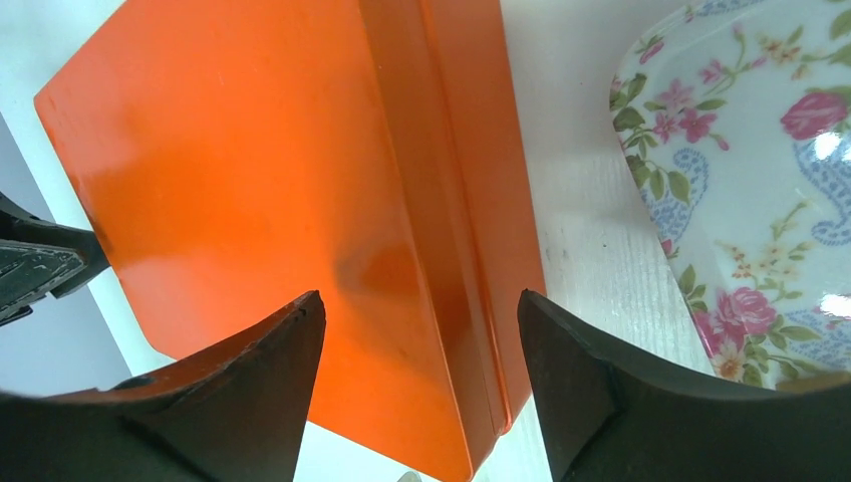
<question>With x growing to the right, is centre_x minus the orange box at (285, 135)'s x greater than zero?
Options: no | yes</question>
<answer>yes</answer>
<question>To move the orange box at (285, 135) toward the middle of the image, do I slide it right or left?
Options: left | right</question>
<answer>right</answer>
